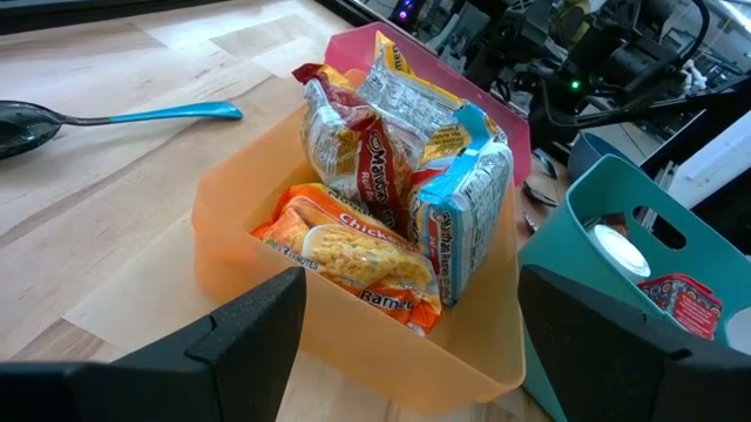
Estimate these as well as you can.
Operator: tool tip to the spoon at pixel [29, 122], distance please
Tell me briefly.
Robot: 24.8 cm in a straight line.
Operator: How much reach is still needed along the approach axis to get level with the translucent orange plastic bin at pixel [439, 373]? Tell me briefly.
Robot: Something like 5.4 cm.
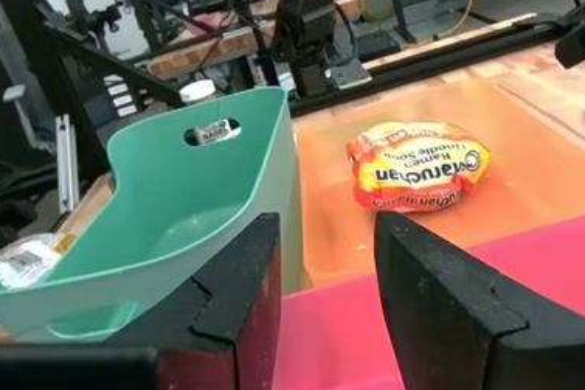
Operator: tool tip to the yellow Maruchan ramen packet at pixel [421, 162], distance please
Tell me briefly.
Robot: 32.5 cm in a straight line.
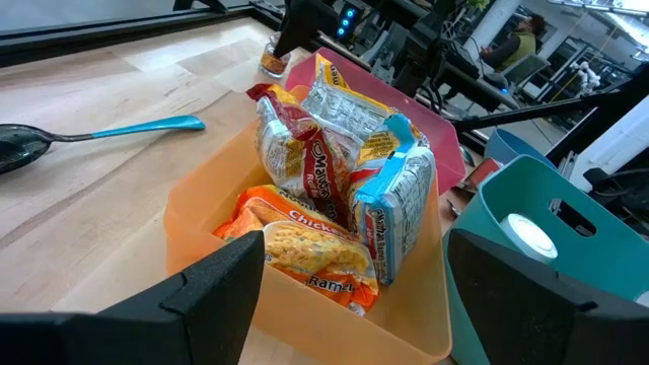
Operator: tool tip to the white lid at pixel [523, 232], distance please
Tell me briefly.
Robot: 20.4 cm in a straight line.
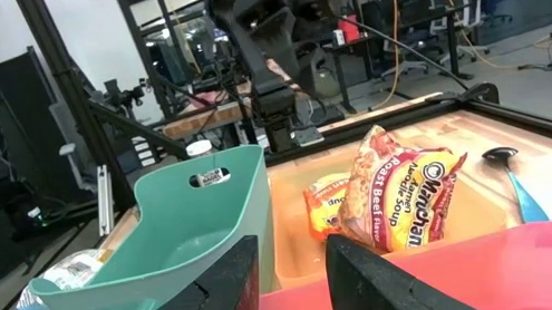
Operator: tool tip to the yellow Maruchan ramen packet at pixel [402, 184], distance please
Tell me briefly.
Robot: 27.3 cm in a straight line.
